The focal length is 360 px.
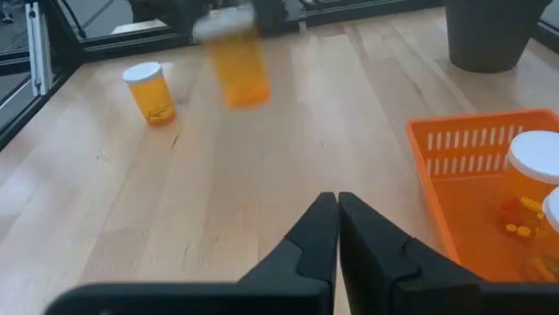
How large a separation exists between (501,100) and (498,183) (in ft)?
0.433

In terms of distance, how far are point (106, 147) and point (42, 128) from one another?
4.98 inches

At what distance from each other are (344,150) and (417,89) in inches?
5.42

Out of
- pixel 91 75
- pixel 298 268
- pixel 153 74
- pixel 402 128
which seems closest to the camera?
pixel 298 268

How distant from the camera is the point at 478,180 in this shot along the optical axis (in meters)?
0.288

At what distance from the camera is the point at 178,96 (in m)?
0.491

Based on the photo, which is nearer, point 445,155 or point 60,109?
point 445,155

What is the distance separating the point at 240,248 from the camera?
0.281 metres

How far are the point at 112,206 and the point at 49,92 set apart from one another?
32.7cm

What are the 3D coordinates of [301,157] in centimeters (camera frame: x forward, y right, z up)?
(35.2, 2.3, 0.0)

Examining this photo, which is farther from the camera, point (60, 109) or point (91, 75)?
point (91, 75)

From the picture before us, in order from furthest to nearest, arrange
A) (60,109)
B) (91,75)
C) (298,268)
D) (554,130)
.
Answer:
(91,75), (60,109), (554,130), (298,268)

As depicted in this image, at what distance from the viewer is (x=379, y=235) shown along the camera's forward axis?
0.243ft

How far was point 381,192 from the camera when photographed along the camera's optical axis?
0.976 ft

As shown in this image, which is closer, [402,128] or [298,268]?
[298,268]

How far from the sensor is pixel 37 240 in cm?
32.7

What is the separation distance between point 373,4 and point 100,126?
1.520 ft

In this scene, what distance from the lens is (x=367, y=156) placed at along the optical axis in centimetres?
33.6

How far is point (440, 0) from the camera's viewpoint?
587 mm

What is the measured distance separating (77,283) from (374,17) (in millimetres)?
558

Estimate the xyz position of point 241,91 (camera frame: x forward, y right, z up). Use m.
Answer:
(0.278, -0.029, 0.051)

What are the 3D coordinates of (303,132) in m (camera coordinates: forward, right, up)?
(0.383, 0.026, 0.027)

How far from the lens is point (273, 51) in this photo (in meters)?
0.555
